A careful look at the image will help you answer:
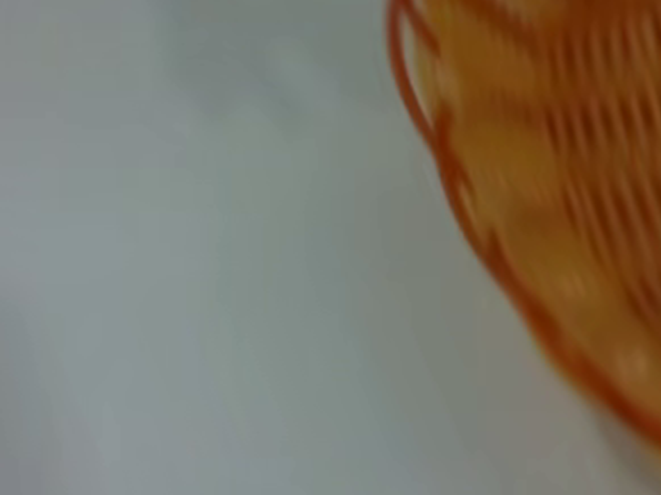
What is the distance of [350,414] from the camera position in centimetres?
30.2

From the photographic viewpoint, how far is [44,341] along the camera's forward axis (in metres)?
0.329

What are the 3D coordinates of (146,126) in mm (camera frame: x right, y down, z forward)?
(-46, -31, 359)

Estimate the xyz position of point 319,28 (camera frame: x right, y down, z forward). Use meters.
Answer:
(-0.003, -0.058, 0.366)

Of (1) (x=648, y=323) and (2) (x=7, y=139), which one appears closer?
(1) (x=648, y=323)

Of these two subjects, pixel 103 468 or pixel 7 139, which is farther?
pixel 7 139

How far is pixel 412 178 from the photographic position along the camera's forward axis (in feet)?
1.096

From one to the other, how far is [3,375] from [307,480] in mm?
78

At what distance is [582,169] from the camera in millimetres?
307

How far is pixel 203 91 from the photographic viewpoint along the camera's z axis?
1.186 feet

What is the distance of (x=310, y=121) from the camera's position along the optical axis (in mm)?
349

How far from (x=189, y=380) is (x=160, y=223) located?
45mm

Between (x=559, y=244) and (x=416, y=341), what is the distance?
0.130 ft

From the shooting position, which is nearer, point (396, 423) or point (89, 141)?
point (396, 423)

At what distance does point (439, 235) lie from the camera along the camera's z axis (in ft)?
1.059

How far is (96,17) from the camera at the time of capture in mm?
383

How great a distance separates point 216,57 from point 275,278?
7.2 cm

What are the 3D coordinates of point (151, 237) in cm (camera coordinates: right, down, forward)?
(-4.3, -0.2, 34.0)

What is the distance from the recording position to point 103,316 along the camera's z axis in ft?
1.081

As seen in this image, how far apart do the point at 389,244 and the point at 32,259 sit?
86 millimetres

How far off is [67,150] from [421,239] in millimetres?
97
